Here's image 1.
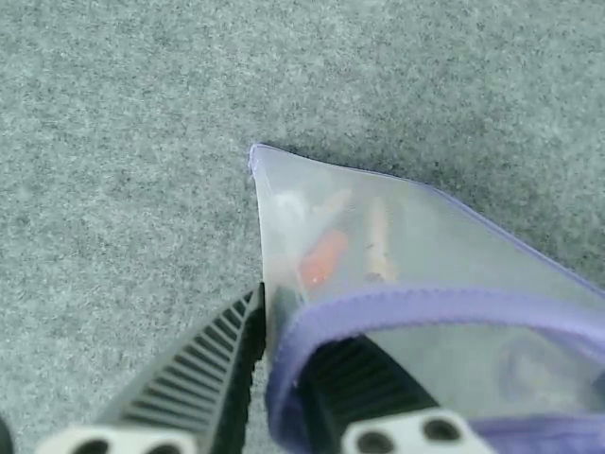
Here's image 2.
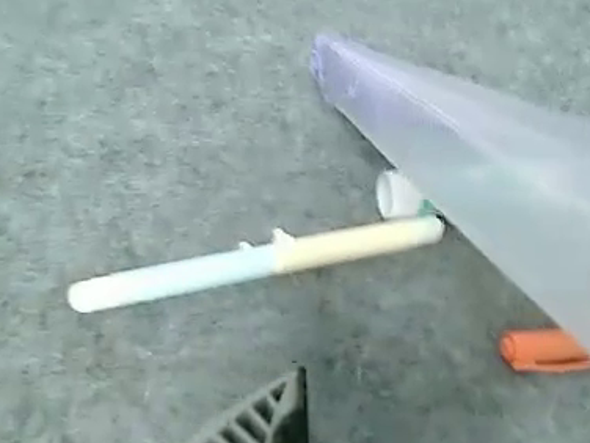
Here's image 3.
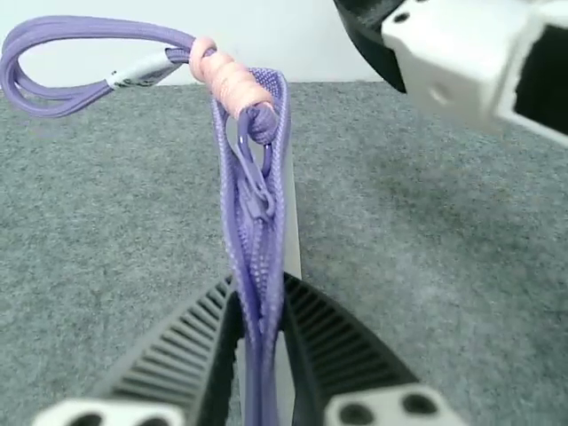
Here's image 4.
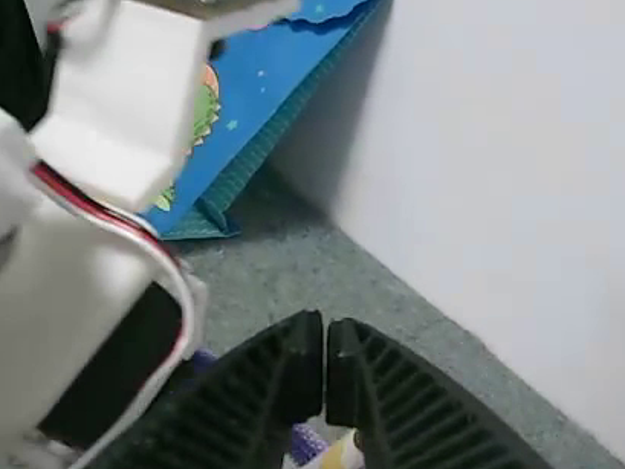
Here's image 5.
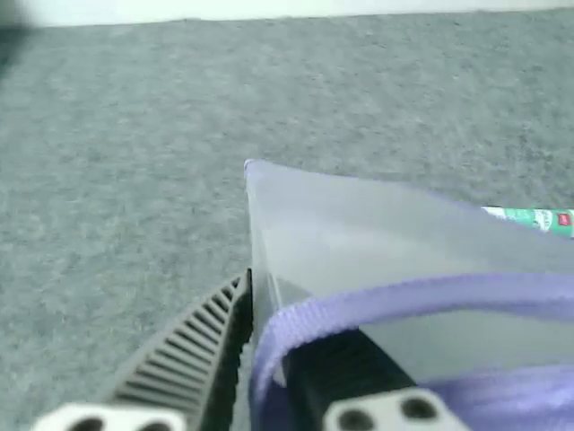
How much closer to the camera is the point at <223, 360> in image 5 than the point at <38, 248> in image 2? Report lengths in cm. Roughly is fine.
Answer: 17 cm
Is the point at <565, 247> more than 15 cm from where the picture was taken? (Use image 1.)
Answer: Yes
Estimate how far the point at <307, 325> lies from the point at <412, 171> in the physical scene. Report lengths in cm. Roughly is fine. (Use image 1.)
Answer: 22 cm
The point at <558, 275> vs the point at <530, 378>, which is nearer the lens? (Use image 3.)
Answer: The point at <530, 378>
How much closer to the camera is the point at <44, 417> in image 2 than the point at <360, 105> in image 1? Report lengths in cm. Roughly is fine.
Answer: 6 cm
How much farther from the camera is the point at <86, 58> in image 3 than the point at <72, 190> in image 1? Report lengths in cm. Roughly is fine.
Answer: 17 cm
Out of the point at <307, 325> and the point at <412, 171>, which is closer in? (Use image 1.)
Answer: The point at <307, 325>
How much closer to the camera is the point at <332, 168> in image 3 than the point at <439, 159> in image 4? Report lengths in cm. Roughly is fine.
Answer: 11 cm
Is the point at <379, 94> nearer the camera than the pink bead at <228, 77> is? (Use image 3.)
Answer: No
